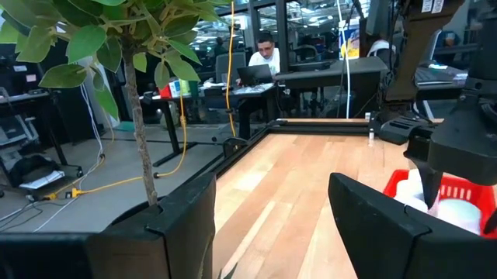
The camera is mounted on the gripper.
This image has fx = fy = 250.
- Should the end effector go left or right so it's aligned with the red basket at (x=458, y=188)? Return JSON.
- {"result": "right"}
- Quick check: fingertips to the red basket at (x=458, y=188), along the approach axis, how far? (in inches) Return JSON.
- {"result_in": 8.5}
